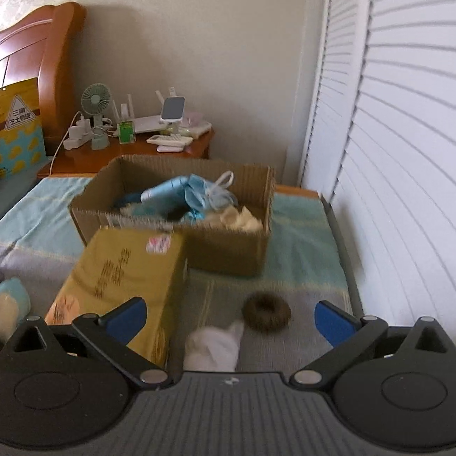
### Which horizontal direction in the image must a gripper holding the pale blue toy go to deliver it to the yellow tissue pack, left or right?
Right.

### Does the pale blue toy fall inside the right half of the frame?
No.

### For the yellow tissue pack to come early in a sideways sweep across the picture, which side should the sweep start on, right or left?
Left.

